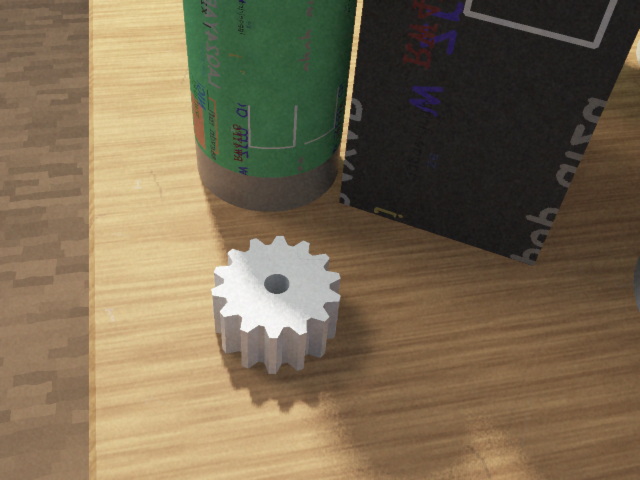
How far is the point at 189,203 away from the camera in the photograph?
0.745 ft

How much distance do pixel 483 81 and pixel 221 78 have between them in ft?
0.228

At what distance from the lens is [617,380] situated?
19.3cm

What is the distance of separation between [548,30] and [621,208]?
3.78 inches

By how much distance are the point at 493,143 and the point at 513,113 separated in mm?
11

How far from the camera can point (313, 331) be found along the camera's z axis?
0.602ft

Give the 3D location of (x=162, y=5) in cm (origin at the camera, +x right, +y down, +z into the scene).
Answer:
(-6.8, -10.1, 30.6)

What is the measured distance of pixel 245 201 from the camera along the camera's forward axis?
22.4 cm

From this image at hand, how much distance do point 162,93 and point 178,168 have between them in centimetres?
4.2

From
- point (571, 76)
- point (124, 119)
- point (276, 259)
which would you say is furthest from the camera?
point (124, 119)

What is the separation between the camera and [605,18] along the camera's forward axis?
158 mm

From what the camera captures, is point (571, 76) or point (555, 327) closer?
point (571, 76)

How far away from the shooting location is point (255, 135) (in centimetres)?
20.4

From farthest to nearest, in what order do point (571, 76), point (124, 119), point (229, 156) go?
1. point (124, 119)
2. point (229, 156)
3. point (571, 76)

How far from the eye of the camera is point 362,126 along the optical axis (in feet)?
0.673

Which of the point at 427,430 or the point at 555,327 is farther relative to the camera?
the point at 555,327

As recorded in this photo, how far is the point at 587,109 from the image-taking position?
0.175 meters

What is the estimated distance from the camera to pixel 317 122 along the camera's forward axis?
0.206 m

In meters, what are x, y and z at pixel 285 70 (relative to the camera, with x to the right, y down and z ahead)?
(-0.009, -0.045, 0.188)

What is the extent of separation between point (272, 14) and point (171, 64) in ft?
0.370

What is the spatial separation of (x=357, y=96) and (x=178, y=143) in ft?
0.252

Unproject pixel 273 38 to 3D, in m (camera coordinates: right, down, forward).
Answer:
(-0.012, -0.051, 0.180)
